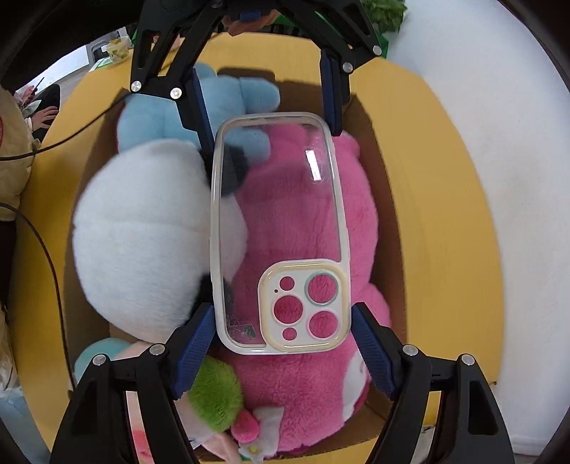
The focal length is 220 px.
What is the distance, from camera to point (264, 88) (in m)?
0.220

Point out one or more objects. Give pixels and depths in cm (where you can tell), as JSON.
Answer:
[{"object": "white panda plush", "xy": [143, 243], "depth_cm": 12.0}, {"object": "yellow round table", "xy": [445, 200]}, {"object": "pink plush", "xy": [306, 386]}, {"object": "case", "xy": [278, 228]}, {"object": "blue plush", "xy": [228, 96], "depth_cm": 20.4}, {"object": "box", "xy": [381, 143]}]

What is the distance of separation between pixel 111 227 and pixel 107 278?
0.035 meters

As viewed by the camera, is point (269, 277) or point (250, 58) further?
point (250, 58)

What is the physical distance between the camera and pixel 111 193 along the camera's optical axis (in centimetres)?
11.5

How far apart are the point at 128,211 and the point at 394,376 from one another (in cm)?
16.7

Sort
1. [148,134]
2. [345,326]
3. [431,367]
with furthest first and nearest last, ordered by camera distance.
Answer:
[148,134], [345,326], [431,367]

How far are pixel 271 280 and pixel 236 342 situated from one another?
45 mm

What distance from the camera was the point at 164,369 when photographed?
0.220 feet

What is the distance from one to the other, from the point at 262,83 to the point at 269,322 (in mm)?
259

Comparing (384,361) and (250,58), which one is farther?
(250,58)

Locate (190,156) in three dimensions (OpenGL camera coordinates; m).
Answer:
(-0.067, 0.065, -0.145)

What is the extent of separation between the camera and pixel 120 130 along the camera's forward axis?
185 mm

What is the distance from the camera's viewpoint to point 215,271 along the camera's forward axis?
129 mm

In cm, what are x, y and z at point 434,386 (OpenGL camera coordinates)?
(6.4, -5.9, -6.0)

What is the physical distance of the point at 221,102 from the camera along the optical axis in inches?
7.97

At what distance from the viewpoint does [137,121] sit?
0.189 metres

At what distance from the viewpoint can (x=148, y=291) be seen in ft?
0.409
